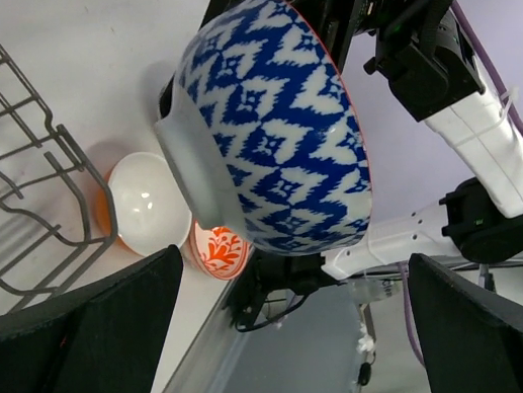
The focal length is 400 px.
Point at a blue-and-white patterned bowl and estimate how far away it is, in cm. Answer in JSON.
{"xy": [260, 136], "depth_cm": 13.0}
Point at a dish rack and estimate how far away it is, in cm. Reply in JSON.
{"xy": [44, 244], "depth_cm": 37.3}
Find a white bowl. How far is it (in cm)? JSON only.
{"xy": [152, 210], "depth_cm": 47.5}
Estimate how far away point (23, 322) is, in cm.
7.9
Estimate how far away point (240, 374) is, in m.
0.601
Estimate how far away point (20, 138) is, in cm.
36.9
